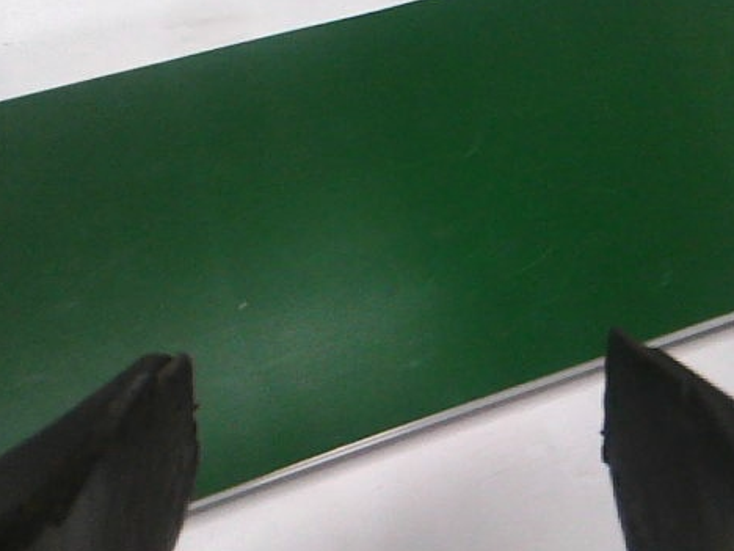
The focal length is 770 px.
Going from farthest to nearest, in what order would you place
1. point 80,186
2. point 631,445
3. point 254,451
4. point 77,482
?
point 80,186 → point 254,451 → point 631,445 → point 77,482

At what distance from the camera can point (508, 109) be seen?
0.927ft

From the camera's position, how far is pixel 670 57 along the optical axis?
0.288 metres

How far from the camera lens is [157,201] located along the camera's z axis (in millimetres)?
269

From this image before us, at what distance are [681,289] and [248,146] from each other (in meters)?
0.160

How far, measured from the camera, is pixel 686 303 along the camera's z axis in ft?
0.862

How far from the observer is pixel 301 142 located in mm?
277

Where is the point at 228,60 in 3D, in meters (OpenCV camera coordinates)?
(-0.052, -0.080, 0.285)

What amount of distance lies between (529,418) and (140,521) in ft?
0.776

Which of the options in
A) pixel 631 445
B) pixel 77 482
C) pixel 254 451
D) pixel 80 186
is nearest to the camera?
pixel 77 482

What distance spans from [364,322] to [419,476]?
8.0 centimetres

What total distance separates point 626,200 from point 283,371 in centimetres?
13.5

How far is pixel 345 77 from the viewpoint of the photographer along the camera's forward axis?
11.21 inches

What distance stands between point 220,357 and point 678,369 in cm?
18.0

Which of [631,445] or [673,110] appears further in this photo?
[673,110]

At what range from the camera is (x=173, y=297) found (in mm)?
261

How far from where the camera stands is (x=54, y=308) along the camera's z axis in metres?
0.259

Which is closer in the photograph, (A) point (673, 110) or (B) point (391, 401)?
(B) point (391, 401)

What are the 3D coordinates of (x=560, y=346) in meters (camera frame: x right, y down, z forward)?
(0.065, 0.024, 0.259)

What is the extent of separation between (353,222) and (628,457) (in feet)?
0.556

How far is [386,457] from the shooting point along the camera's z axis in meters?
0.305

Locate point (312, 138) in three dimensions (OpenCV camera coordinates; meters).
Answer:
(-0.020, -0.050, 0.278)

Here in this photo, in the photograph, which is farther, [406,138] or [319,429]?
[406,138]
